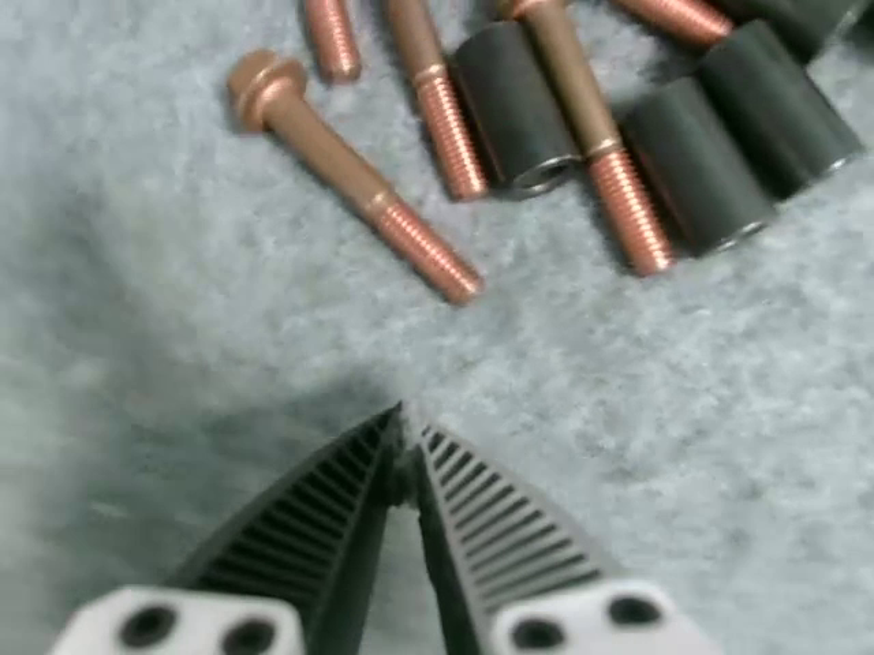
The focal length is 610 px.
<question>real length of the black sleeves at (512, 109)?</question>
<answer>35 millimeters</answer>
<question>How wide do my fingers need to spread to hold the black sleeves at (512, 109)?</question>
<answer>18 millimeters</answer>
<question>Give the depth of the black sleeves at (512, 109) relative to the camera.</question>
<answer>127 millimeters</answer>
